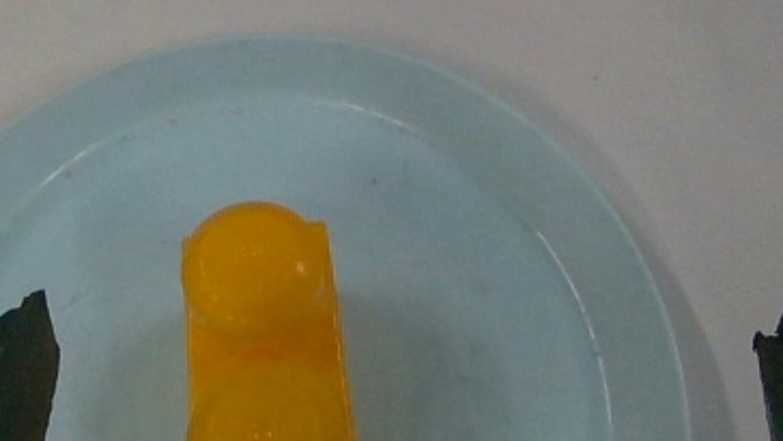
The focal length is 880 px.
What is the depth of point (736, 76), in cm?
25.0
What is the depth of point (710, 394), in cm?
19.7
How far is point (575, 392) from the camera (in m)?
0.20
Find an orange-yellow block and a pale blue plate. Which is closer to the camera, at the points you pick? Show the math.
Orange-yellow block: at (265, 396), depth ≈ 14.3 cm
Pale blue plate: at (549, 259), depth ≈ 21.2 cm
Comparison: 14.3 < 21.2
Closer to the camera: orange-yellow block
